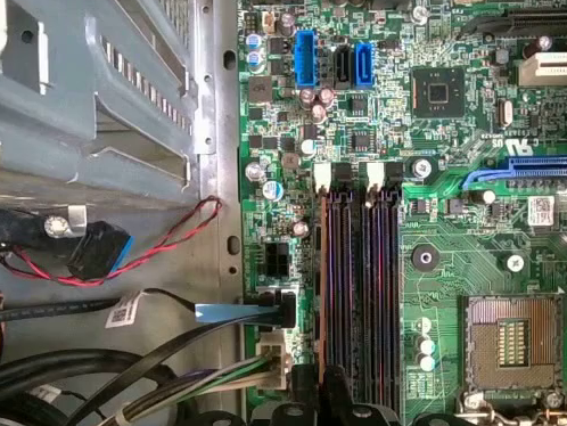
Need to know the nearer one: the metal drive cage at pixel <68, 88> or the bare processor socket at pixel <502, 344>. The metal drive cage
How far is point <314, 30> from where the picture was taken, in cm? About 19.9 cm
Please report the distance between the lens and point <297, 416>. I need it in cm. About 10.9 cm
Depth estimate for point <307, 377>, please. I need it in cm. About 14.8 cm
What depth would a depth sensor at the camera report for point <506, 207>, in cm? About 19.7 cm
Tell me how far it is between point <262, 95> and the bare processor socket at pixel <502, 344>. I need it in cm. About 15.2 cm
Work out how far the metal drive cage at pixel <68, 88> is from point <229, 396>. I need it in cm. About 16.2 cm
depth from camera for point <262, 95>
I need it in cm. About 19.8 cm
